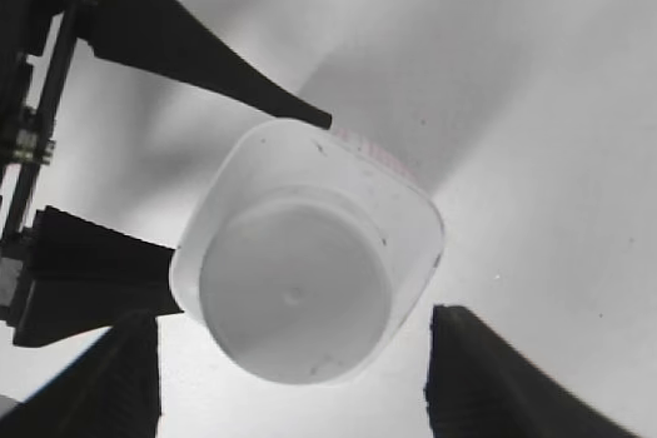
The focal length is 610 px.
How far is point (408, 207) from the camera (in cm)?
14.4
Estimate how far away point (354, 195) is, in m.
0.137
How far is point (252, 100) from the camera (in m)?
0.171
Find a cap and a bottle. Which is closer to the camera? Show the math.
Cap: at (295, 289), depth ≈ 12.0 cm
Bottle: at (398, 215), depth ≈ 14.2 cm
Depths: 12.0 < 14.2
Closer to the camera: cap
